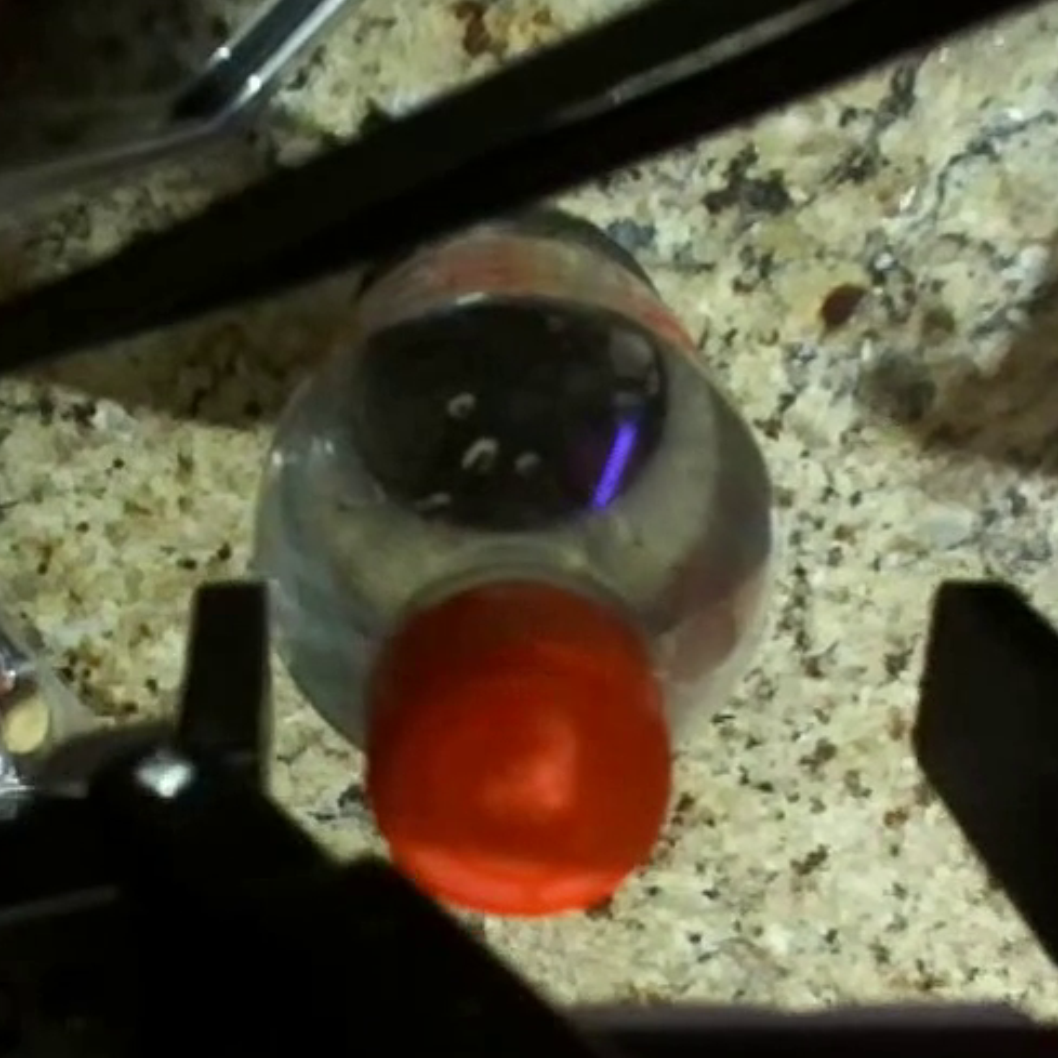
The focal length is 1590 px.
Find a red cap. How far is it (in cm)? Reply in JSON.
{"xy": [518, 747], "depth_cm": 14.3}
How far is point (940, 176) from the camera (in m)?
0.348
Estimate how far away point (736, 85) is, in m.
0.100
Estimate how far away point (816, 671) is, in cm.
38.3
